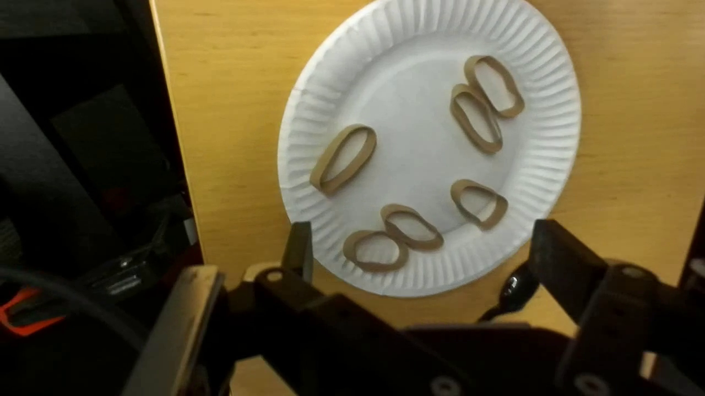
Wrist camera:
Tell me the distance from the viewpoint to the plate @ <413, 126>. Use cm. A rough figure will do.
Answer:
29 cm
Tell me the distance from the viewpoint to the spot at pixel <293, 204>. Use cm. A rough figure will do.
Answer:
28 cm
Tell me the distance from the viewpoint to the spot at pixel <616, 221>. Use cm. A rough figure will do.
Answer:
37 cm
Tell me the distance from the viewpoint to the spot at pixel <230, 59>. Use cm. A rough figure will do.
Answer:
24 cm
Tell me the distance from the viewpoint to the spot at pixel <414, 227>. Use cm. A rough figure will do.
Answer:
32 cm
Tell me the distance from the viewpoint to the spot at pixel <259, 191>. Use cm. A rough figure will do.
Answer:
28 cm
